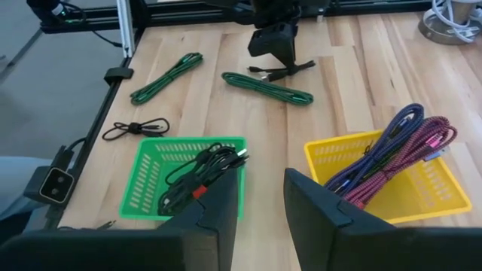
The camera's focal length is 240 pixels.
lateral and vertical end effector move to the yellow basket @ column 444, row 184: 23 centimeters to the right / 10 centimeters down.
